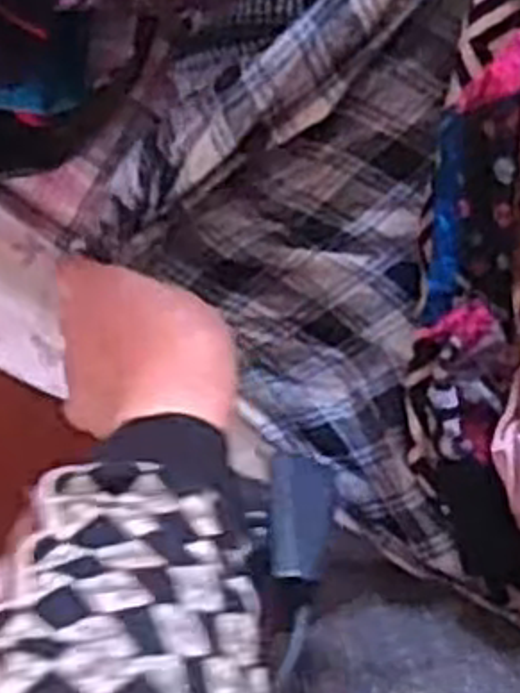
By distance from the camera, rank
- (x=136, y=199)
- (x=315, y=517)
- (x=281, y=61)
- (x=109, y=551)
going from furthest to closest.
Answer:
(x=136, y=199) → (x=281, y=61) → (x=315, y=517) → (x=109, y=551)

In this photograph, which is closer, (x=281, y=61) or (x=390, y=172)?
(x=281, y=61)

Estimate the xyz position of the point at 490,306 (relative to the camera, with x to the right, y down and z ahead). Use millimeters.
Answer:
(113, -20, 603)

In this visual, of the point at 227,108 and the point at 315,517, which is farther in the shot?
the point at 227,108

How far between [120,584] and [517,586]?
32.4 cm

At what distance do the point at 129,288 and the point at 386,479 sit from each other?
0.576 feet

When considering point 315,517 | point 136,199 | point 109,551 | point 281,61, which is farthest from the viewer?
point 136,199

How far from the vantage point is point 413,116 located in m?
0.648

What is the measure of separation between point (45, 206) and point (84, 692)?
392 mm

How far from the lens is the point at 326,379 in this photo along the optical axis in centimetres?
67.4

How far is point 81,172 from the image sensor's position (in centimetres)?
66.9

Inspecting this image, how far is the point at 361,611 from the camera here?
0.642 metres

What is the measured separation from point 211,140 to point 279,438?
0.165 metres

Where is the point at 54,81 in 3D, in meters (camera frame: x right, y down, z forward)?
(-0.088, -0.113, 0.540)

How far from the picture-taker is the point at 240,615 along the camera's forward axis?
39.8 centimetres

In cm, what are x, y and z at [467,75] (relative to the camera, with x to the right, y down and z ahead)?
(9.8, -12.8, 59.0)

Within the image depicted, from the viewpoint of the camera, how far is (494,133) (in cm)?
57.5

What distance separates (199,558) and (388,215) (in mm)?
302

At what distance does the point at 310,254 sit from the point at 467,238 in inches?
3.63

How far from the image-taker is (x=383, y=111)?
645mm

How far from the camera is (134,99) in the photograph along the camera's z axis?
0.653m

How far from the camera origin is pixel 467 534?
62.8cm
